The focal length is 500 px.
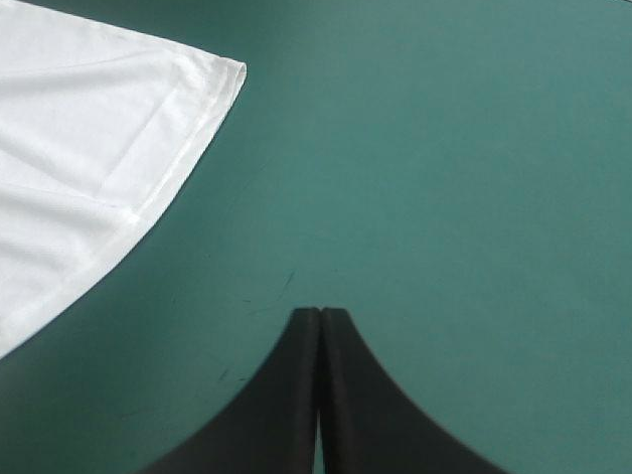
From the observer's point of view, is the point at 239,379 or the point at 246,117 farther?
the point at 246,117

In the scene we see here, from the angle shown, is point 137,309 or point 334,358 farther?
point 137,309

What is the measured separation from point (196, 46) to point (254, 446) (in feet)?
1.486

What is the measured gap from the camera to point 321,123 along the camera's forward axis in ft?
1.456

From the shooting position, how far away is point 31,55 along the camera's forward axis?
0.434 m

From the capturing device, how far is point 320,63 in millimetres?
467

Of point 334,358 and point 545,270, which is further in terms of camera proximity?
point 545,270

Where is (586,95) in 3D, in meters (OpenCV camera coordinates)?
(0.263, -0.139, 0.484)

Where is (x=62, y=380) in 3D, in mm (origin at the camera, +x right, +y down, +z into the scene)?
(-173, 98, 348)

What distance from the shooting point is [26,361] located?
13.74 inches

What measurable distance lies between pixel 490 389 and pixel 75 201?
0.347m

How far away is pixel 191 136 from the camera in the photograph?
42.3cm

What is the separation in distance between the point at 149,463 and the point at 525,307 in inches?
11.72

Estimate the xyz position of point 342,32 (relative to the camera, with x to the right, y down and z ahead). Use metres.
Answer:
(0.026, -0.201, 0.483)

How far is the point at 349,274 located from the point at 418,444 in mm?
329

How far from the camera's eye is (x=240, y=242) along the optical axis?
1.300ft

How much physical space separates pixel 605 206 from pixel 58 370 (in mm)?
456

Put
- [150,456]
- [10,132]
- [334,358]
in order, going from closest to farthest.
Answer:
[334,358]
[150,456]
[10,132]

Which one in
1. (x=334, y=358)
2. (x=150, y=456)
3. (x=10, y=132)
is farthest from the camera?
(x=10, y=132)

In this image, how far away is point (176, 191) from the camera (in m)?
0.404

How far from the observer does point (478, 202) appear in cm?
43.1

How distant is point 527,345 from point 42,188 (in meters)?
0.396

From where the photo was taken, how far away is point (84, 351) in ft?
1.166
